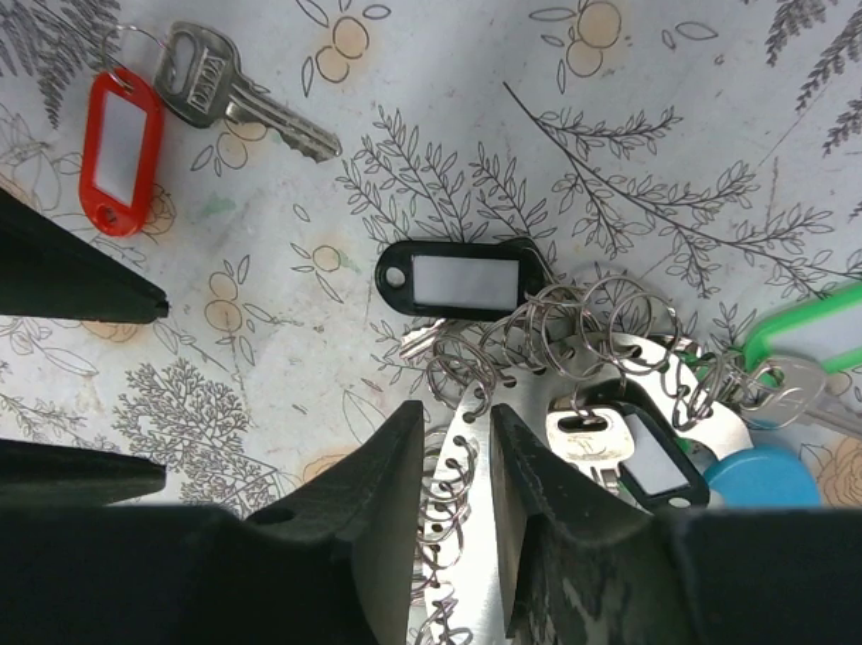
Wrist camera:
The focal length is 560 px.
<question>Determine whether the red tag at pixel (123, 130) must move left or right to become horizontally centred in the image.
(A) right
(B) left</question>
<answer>A</answer>
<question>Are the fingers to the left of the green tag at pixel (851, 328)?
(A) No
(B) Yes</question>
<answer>B</answer>
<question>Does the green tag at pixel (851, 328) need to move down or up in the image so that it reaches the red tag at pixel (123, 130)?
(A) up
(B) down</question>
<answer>A</answer>
